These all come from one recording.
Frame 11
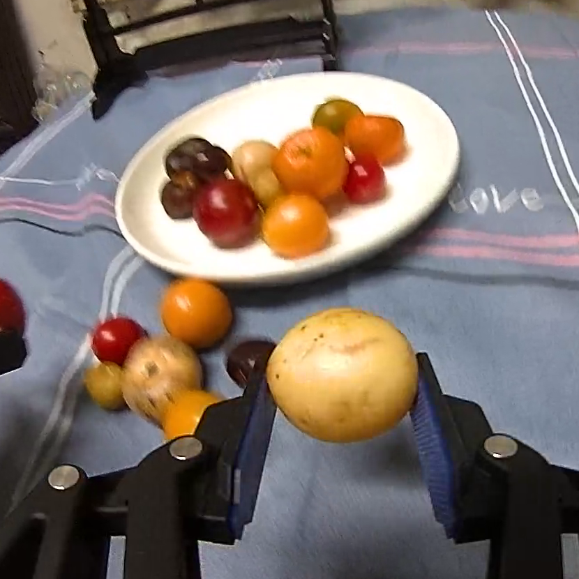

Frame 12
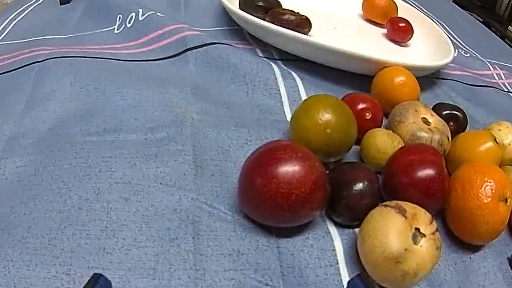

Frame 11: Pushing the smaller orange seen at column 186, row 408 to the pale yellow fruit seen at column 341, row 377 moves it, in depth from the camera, closer
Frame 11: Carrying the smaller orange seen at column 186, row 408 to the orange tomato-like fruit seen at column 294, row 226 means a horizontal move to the right in the frame.
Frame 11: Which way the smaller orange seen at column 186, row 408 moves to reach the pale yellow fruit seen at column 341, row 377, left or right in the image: right.
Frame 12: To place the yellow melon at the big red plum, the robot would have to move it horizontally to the left in the image.
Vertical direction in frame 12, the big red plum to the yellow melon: down.
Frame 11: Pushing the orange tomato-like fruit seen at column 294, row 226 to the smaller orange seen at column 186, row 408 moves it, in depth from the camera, closer
